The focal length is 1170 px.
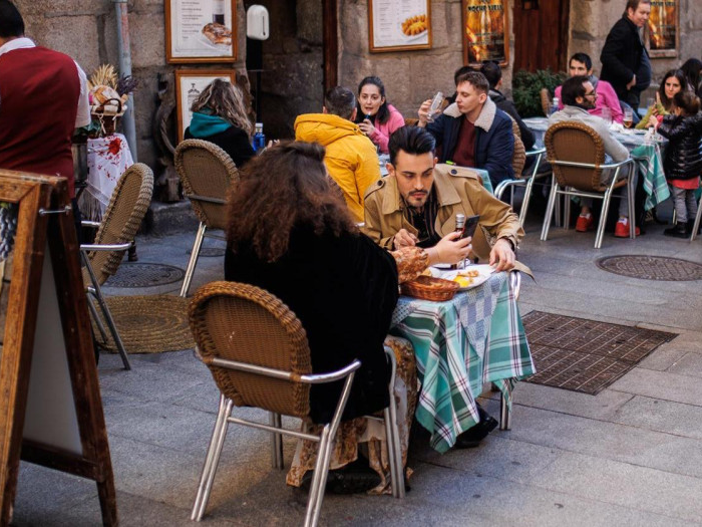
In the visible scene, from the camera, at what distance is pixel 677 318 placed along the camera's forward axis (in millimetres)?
6691

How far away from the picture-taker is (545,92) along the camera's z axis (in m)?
10.9

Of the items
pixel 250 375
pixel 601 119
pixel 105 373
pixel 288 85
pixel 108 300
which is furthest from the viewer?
pixel 288 85

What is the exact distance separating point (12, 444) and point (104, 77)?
198 inches

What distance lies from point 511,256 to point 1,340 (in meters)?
2.02

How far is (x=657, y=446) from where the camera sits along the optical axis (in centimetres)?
469

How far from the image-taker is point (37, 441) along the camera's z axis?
3.85m

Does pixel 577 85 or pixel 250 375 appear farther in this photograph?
pixel 577 85

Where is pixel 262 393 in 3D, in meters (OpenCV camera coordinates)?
(-0.29, 0.43, 3.82)

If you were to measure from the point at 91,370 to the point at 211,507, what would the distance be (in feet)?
2.45

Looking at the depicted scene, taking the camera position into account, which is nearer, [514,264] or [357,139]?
[514,264]

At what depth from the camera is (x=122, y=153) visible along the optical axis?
7824 mm

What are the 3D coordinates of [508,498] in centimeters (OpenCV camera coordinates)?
(57, 85, 418)

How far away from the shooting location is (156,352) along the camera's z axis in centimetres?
597

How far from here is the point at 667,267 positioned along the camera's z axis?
26.3ft

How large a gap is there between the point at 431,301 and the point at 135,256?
4.33 metres

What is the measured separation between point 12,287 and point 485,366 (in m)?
1.89

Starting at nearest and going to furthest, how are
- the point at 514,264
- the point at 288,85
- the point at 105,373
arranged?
the point at 514,264 < the point at 105,373 < the point at 288,85

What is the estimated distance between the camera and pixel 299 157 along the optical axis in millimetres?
3842

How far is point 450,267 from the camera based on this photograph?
15.0ft

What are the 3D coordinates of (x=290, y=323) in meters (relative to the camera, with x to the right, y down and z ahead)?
(-0.18, 0.18, 3.54)

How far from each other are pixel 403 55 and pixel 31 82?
6.73 meters

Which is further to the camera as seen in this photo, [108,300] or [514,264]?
[108,300]
